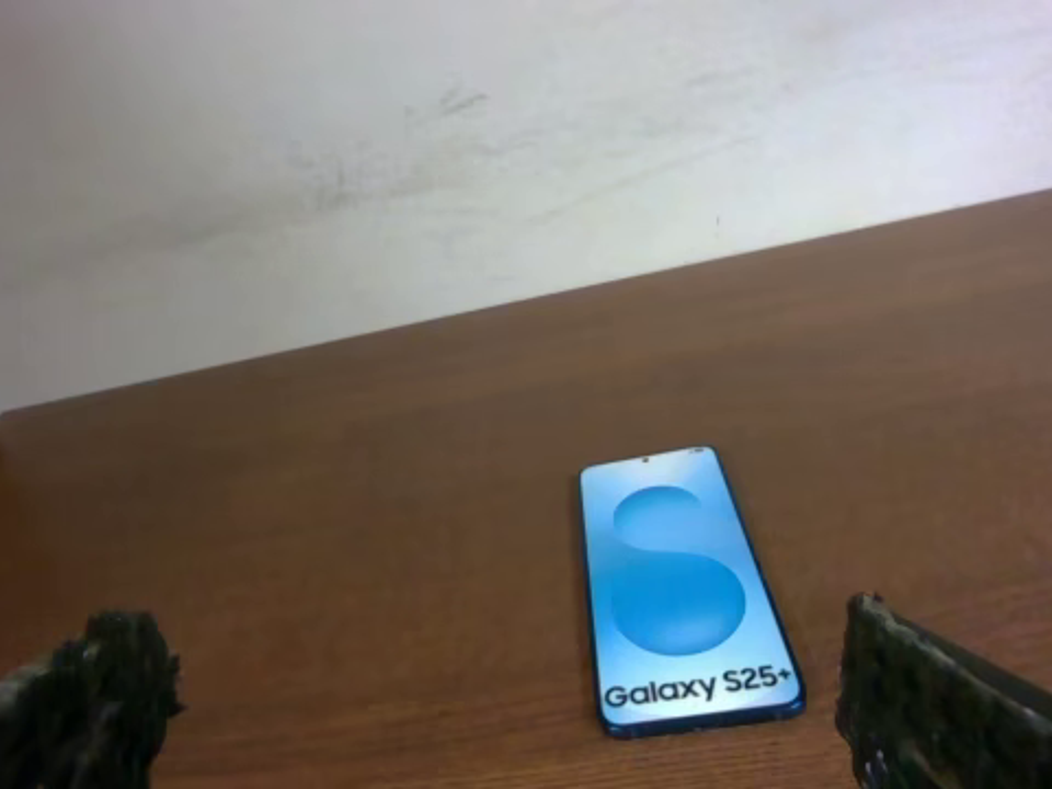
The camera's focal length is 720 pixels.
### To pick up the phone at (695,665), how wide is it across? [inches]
I'd put it at 3.0 inches.

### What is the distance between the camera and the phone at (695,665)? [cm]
Somewhere near 27.6 centimeters.

